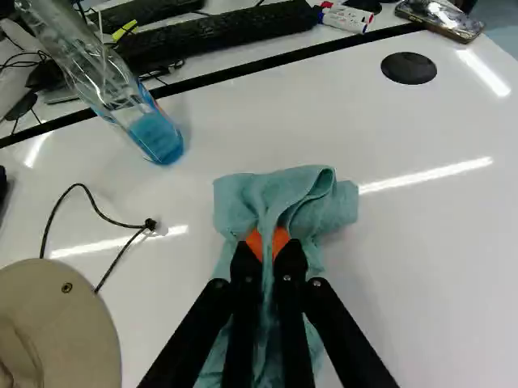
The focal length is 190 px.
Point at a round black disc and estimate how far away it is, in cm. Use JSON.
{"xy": [409, 68], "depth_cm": 33.1}
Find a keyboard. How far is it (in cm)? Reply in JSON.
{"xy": [219, 36], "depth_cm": 40.0}
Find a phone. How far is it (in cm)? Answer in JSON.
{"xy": [441, 18], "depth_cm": 35.8}
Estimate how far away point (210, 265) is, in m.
0.237
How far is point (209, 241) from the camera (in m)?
0.250
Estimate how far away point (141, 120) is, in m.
0.243
